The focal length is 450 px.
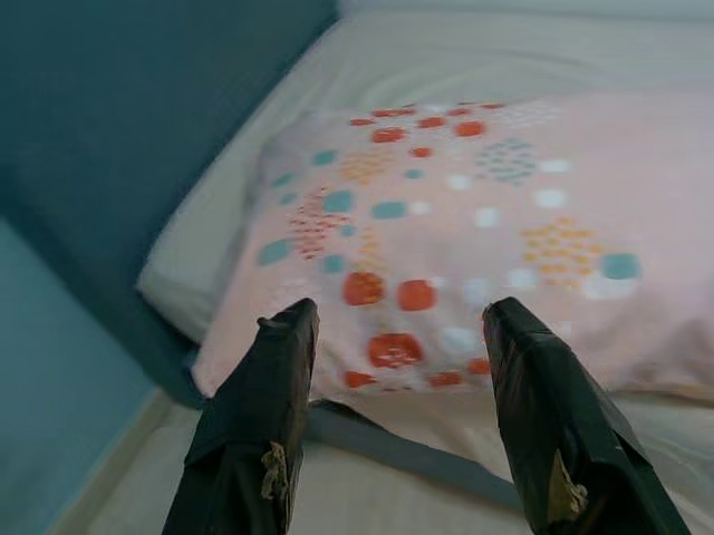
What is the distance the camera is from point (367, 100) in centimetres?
83.1

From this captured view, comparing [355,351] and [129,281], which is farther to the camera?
[129,281]

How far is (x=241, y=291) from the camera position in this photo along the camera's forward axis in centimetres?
41.7

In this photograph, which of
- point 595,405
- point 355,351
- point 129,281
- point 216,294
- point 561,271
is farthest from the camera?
point 129,281

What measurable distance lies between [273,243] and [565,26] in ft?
2.710

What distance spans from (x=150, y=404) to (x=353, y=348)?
0.680 metres

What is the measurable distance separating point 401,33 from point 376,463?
864 mm

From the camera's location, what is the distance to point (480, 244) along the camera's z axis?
0.360 m

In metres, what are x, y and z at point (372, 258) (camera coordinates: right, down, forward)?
(0.011, -0.003, 0.375)

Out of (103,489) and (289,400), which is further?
(103,489)

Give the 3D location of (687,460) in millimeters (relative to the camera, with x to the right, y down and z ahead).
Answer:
(306, 185, 423)

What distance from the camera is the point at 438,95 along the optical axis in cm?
81.3

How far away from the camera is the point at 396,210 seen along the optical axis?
0.389 metres

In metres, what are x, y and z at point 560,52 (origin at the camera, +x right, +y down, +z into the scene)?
(0.379, -0.392, 0.849)

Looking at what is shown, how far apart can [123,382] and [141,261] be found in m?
0.288

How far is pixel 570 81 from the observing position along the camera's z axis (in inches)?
31.35

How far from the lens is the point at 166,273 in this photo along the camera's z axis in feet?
2.031

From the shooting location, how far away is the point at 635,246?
336mm

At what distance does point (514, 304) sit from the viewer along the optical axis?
0.100 m

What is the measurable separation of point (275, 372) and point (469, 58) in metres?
0.923

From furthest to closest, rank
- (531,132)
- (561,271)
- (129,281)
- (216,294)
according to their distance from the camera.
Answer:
1. (129,281)
2. (216,294)
3. (531,132)
4. (561,271)

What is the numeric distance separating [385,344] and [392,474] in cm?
54.1

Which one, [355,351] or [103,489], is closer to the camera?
[355,351]
